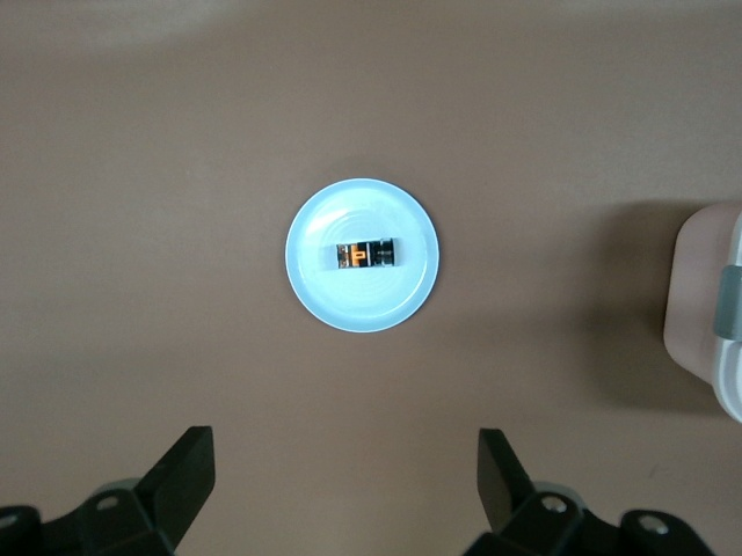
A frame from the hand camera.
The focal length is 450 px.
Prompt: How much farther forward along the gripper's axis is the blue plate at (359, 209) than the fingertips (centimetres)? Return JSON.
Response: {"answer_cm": 39.1}

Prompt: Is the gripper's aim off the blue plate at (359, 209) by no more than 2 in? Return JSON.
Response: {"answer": false}

